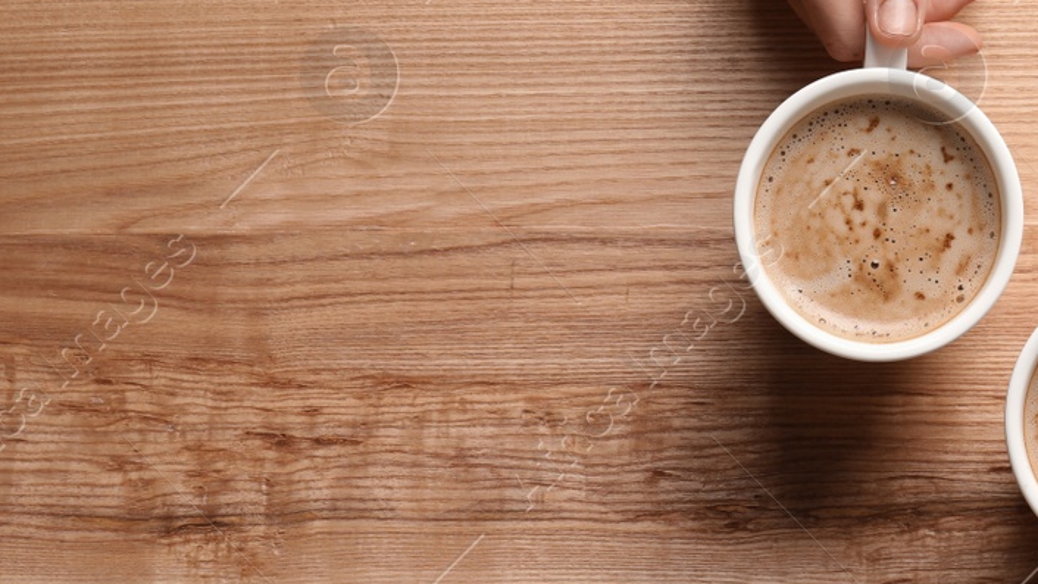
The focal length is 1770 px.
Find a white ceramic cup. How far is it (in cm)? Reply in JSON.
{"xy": [938, 108], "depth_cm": 54.2}
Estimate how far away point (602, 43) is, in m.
0.60
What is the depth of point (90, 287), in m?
0.59
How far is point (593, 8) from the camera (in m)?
0.60
